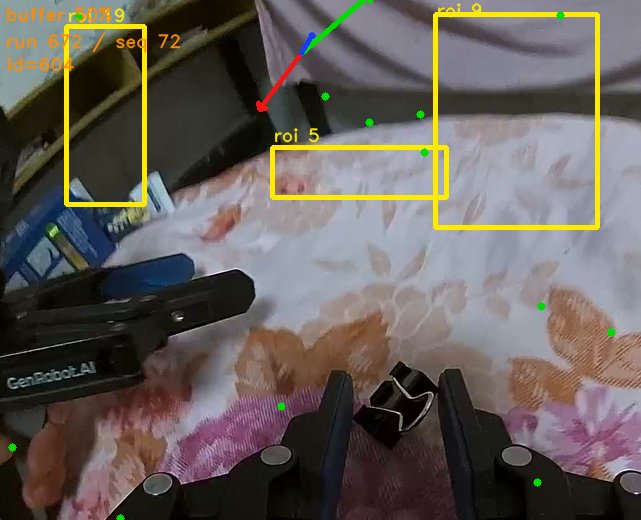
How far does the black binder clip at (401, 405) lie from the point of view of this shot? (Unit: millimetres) It's about 113 mm away.
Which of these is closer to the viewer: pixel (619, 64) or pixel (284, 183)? Pretty sure it's pixel (284, 183).
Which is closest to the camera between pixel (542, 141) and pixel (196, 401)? Closer: pixel (196, 401)
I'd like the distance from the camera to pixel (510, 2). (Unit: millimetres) Around 675 mm.
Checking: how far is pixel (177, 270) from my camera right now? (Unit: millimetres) Close to 223 mm.
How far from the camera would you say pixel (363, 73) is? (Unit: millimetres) Approximately 1006 mm.
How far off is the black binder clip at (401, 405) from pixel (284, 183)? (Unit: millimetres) Somewhere around 217 mm.
